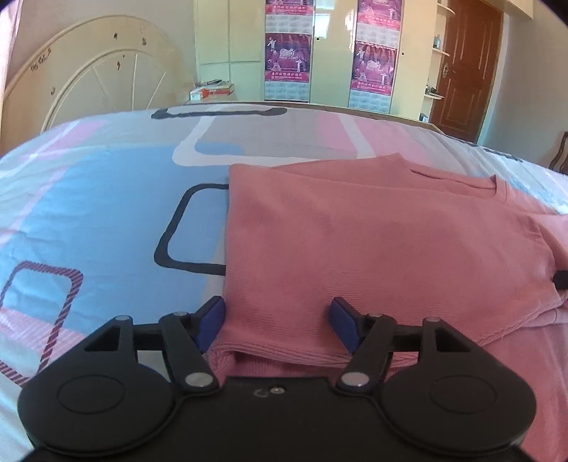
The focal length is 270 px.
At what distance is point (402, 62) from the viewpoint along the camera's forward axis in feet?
5.805

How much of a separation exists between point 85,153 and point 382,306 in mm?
419

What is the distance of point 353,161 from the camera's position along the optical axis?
279mm

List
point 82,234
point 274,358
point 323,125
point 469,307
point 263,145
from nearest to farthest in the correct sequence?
point 274,358
point 469,307
point 82,234
point 263,145
point 323,125

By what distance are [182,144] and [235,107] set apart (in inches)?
6.66

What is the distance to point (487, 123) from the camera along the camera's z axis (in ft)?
7.784

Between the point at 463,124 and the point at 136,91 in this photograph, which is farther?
the point at 463,124

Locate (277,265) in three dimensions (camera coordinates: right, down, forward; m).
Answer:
(0.000, 0.017, 0.167)

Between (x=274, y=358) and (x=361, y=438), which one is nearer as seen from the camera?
(x=361, y=438)

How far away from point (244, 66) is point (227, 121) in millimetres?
2064

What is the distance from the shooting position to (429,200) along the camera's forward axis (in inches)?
8.82

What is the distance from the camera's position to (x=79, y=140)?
1.115ft

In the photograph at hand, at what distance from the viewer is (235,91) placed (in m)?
2.105

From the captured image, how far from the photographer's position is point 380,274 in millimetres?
165

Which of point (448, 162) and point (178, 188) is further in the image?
point (448, 162)

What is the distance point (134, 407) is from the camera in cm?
4.5

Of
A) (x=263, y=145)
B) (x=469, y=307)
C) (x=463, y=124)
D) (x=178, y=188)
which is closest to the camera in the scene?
(x=469, y=307)

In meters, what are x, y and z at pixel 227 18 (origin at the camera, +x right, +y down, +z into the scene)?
(-0.422, -1.873, 1.615)

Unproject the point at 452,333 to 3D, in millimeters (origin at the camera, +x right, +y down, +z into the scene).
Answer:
(64, 35, 76)

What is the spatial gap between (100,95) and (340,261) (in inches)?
48.88

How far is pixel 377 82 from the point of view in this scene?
193.9 cm

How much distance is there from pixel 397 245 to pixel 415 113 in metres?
2.598

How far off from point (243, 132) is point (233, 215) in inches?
7.52
